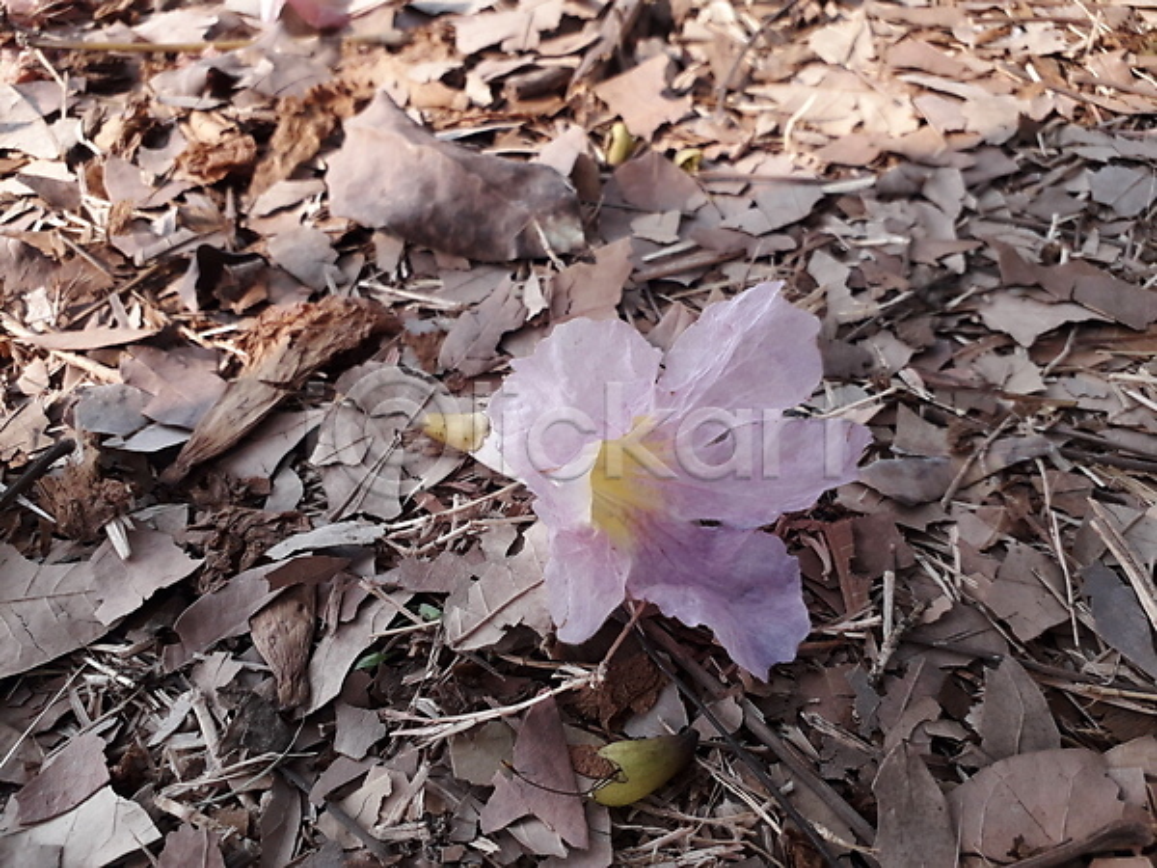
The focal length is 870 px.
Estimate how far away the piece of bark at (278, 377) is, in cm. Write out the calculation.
Opposite edges: (162, 481), (397, 316)
Real size ≈ 5.6 cm
Size in the image = √((397 - 162)² + (481 - 316)²) = 287 px
Depth = focal length · real size / size in the image = 870 · 5.6 / 287 = 17.0 cm
